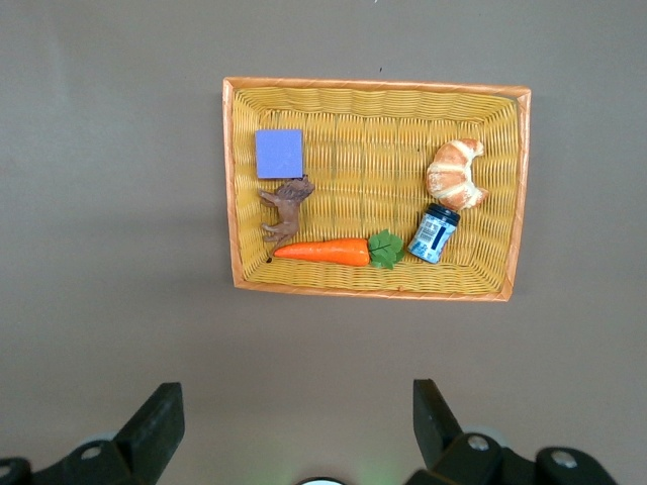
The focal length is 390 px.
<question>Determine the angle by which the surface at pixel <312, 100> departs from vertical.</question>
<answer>about 21°</answer>
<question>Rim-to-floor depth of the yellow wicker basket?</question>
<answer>about 6.7 cm</answer>
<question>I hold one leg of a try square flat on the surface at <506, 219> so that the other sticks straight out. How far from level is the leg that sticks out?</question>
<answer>about 24°</answer>
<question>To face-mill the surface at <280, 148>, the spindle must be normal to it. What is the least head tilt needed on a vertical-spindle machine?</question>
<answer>about 5°</answer>
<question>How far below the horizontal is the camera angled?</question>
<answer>about 79°</answer>
